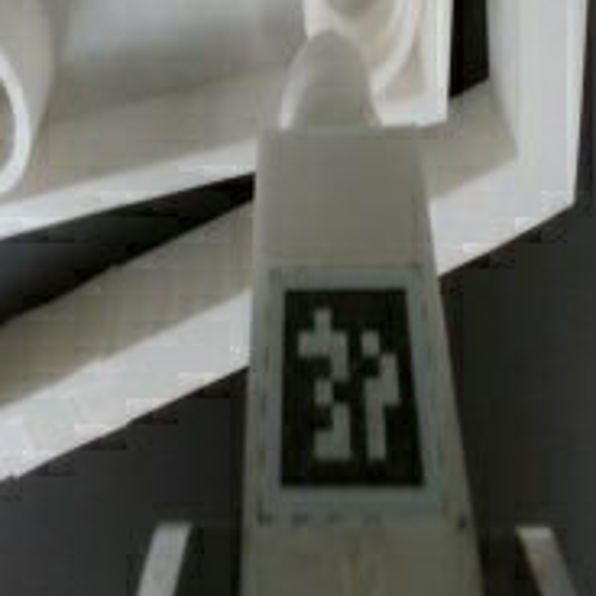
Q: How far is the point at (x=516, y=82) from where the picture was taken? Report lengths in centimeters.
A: 16.0 centimeters
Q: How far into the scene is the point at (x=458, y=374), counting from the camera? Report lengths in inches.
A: 9.9 inches
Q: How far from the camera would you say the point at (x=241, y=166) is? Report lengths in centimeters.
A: 16.1 centimeters
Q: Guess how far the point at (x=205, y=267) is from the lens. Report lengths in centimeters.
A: 19.5 centimeters
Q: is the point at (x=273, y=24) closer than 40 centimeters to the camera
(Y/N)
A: Y
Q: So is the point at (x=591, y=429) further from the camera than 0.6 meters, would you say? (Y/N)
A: N
